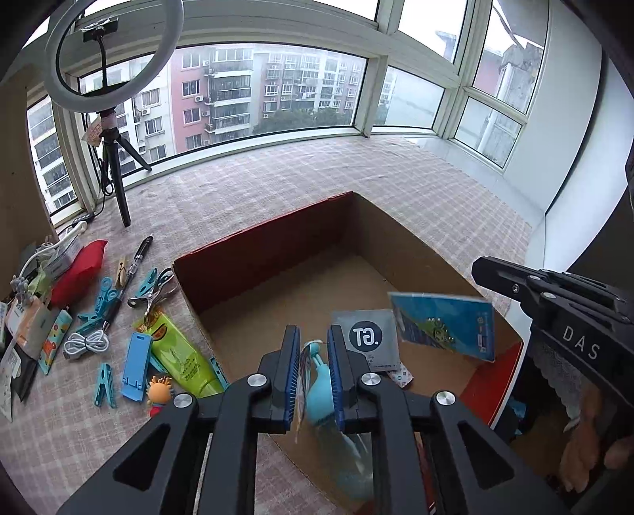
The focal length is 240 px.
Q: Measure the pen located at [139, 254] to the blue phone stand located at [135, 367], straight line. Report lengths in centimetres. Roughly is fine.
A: I'd say 18 cm.
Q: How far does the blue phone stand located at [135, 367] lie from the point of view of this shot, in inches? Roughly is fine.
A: Maybe 8 in.
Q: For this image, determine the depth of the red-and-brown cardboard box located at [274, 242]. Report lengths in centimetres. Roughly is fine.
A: Roughly 28 cm.
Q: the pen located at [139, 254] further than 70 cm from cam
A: No
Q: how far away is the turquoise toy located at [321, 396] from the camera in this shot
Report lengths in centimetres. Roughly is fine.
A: Around 18 cm.
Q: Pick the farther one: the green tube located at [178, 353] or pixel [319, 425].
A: The green tube located at [178, 353] is farther.
